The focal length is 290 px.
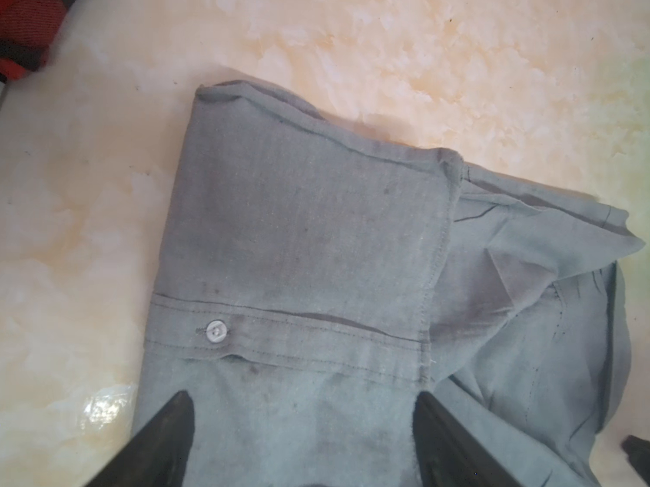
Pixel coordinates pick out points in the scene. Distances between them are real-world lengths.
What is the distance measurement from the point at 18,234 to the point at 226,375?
0.14 metres

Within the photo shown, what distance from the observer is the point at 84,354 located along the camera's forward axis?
0.16 m

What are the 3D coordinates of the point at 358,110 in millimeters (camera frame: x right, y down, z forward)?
(25, -97, 229)

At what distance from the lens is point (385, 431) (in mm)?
186

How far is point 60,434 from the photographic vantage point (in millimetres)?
152

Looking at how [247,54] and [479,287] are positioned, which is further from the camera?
[479,287]

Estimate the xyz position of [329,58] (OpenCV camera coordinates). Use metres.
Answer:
(0.003, -0.131, 0.221)

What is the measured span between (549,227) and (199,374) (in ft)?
0.94

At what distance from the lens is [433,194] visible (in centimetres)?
18.3

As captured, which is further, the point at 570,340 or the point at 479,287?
the point at 570,340

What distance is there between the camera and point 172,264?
6.42 inches

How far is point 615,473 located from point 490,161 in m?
0.35

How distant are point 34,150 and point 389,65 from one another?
0.25 m

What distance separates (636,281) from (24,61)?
576 mm

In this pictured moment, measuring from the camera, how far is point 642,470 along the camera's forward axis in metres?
0.25

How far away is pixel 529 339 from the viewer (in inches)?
10.35

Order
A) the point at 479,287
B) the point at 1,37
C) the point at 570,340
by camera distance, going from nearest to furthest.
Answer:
the point at 1,37 → the point at 479,287 → the point at 570,340

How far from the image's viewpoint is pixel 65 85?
155 mm

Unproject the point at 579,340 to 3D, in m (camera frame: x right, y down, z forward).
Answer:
(0.245, 0.088, 0.305)

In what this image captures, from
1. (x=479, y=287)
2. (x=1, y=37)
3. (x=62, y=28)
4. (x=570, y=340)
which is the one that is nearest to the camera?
(x=1, y=37)

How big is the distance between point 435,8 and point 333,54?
11.2cm

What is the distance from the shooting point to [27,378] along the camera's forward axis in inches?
5.76

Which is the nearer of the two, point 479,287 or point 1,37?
point 1,37
